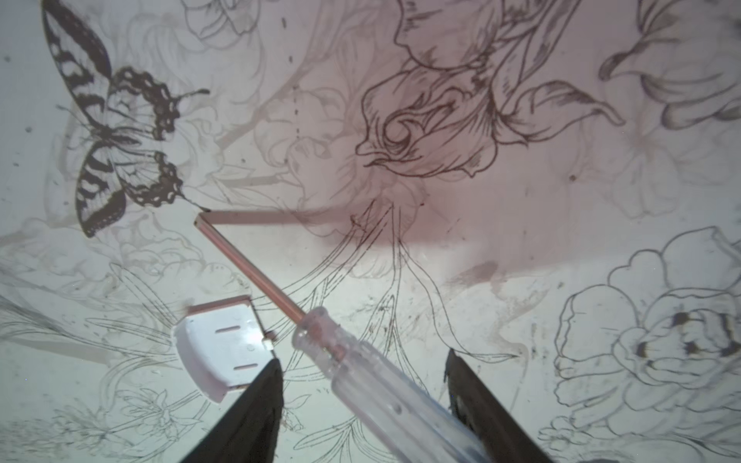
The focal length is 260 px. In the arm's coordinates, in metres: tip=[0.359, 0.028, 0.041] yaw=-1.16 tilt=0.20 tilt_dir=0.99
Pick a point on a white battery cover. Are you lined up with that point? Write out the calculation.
White battery cover: at (224, 344)
Where the gripper would land: (368, 315)
Offset right in the picture ≈ -0.075 m
Offset up in the picture ≈ -0.020 m
Picture right, in the arm's axes = (cos(yaw), sin(yaw)) = (cos(-1.16), sin(-1.16)) = (0.399, -0.917)
Picture up, in the arm's axes = (-sin(yaw), cos(yaw)) = (0.917, 0.399)
Move = offset right × picture right + offset up × picture up = -0.075 × (0.399, -0.917) + (-0.020) × (0.917, 0.399) = (-0.048, 0.061) m
Target = tip + move = (0.359, 0.028) + (-0.048, 0.061) = (0.311, 0.089) m
Distance to move = √((-0.048)² + 0.061²) = 0.078 m
Lined up (within 0.02 m)? 0.078 ≥ 0.02, so no
